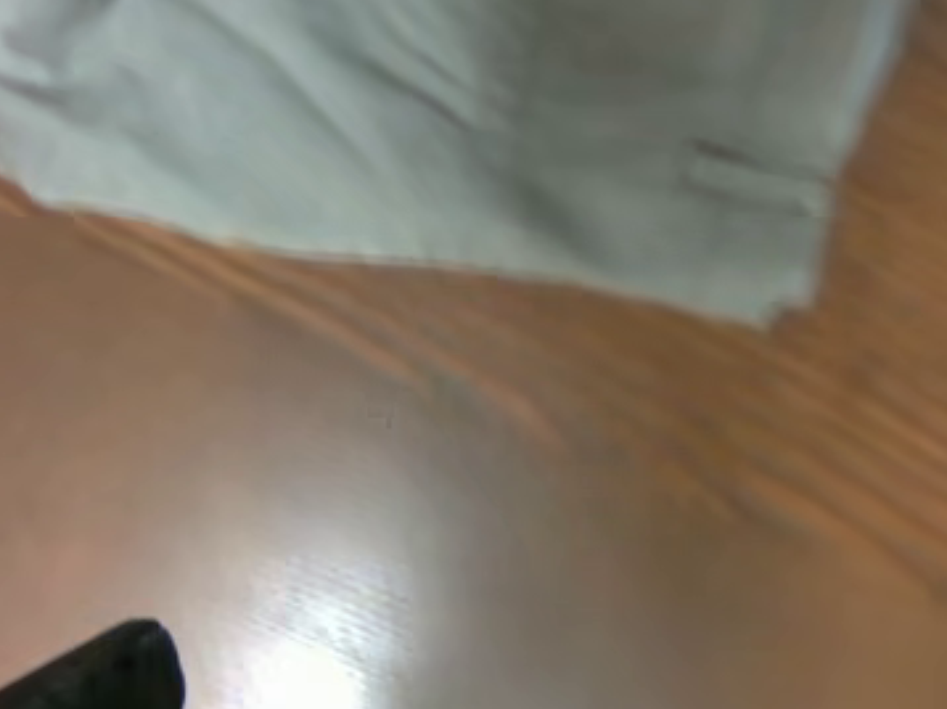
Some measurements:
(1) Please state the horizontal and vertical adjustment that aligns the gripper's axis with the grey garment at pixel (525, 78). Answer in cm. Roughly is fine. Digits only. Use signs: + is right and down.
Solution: [-2, -3]
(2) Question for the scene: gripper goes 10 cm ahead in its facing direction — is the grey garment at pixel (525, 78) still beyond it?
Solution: Yes
